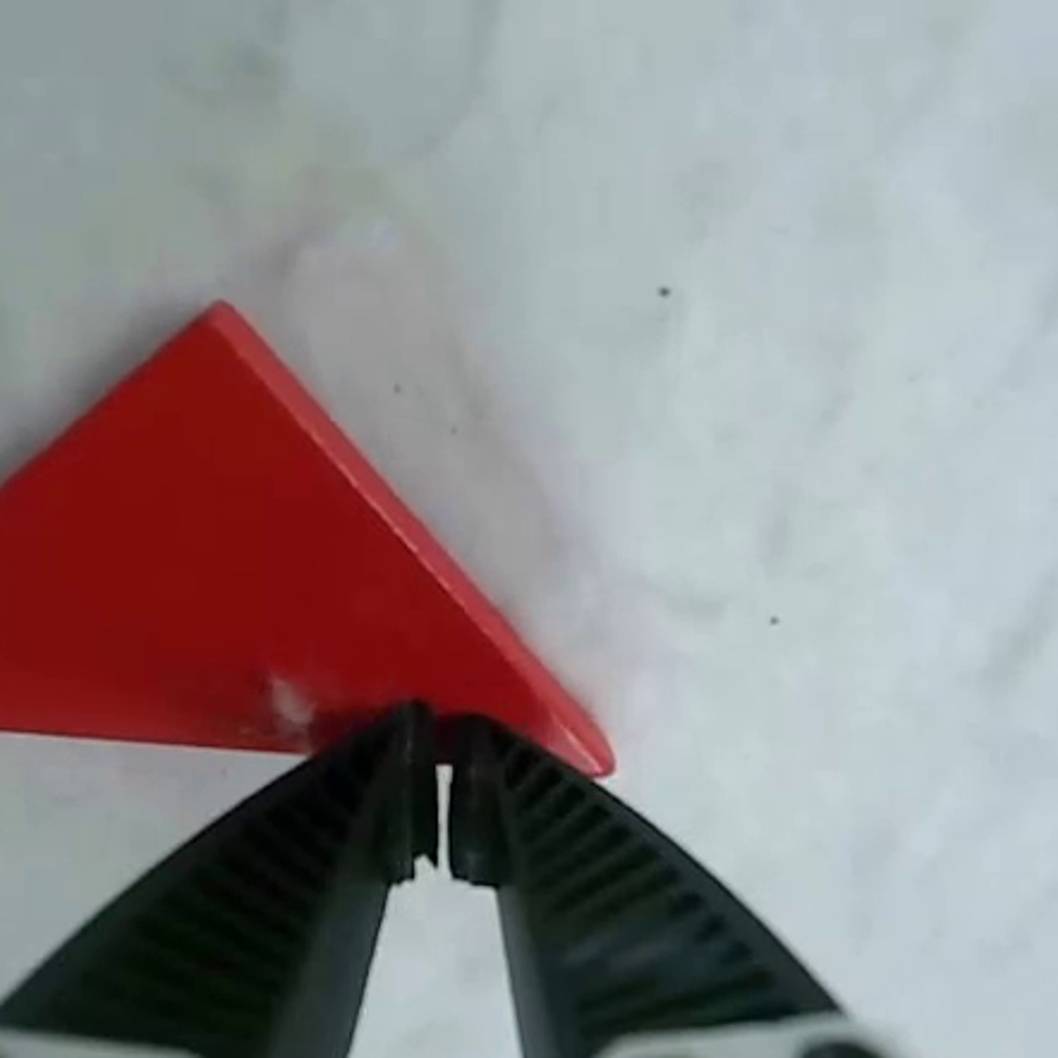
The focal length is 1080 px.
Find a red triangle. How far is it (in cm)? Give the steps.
Location: (180, 578)
Edges: (188, 745), (220, 304)
Apparent size = √((220 - 188)² + (745 - 304)²) = 442 px
Physical size ≈ 4.8 cm
Distance = focal length × physical size / apparent size = 1080 × 4.8 / 442 = 11.7 cm
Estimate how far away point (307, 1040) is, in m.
0.085
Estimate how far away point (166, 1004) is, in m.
0.083
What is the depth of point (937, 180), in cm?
11.3
